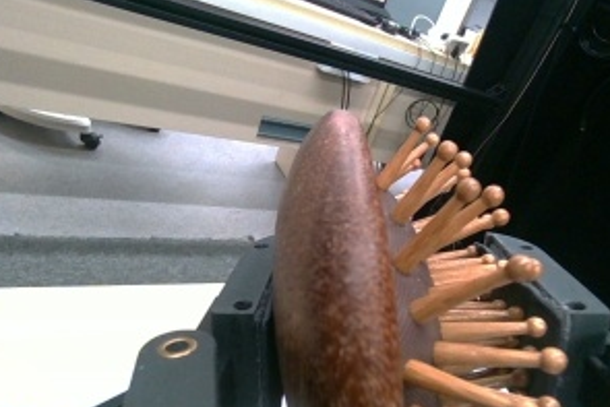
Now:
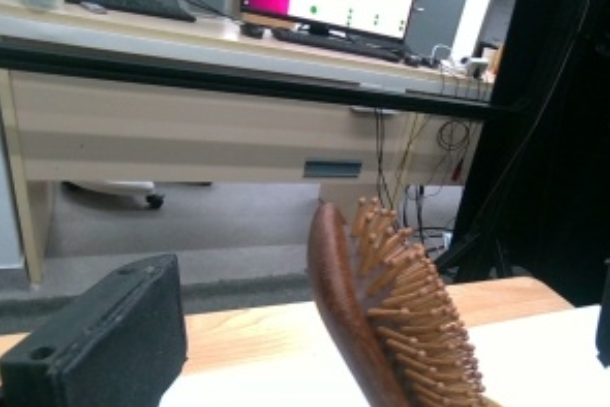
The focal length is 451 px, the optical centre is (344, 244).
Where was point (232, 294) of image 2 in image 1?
[164, 254]
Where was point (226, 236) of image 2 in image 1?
[167, 190]
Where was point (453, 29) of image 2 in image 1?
[440, 2]
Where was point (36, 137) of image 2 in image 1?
out of view
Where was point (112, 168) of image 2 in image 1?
[33, 94]
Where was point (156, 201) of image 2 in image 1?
[91, 141]
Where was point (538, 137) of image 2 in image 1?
[508, 129]
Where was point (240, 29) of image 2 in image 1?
out of view
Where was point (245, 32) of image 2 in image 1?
out of view
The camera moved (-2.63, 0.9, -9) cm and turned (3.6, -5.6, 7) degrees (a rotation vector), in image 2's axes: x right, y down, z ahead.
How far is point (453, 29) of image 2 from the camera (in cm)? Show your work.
In image 1: (440, 2)
Lens distortion: small
Corrected for the turn = (440, 2) rotated by (-3.6, 5.6, -7) degrees = (455, 20)
Parallax in y = 20 − 29 = -9 px, too small to triangulate
Depth by eye ≈ 469.2 cm
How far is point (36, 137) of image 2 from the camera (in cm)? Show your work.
In image 1: out of view, so can't triangulate
Depth by eye ≈ 114.2 cm
